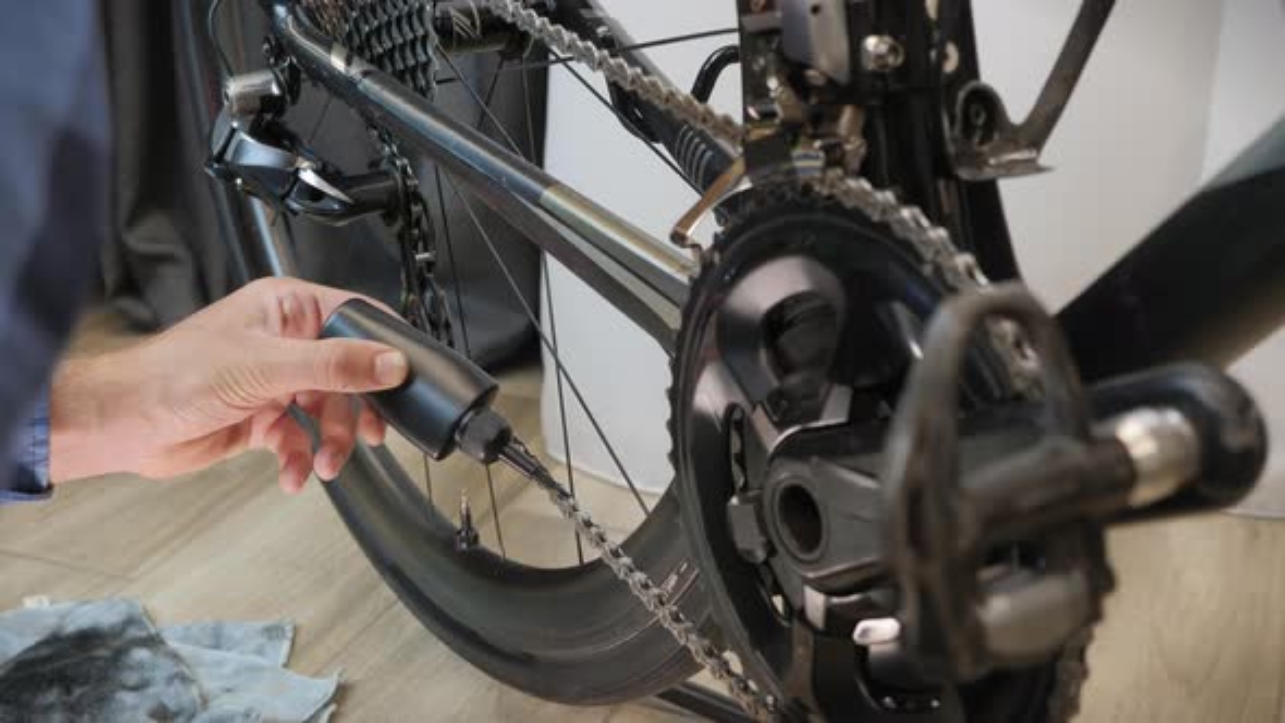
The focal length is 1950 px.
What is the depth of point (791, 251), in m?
0.597
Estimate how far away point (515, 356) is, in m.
1.293
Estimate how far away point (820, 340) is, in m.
0.607
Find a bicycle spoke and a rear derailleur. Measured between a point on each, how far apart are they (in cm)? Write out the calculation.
Bicycle spoke: at (549, 316), depth: about 98.7 cm
Rear derailleur: at (325, 184), depth: about 81.6 cm
Gap across the image: about 10.0 cm
Depth gap = 98.7 - 81.6 = 17.1 cm
Straight-line distance = sqrt(gap across the image^2 + depth gap^2) = sqrt(10.0^2 + 17.1^2) = 19.8 cm
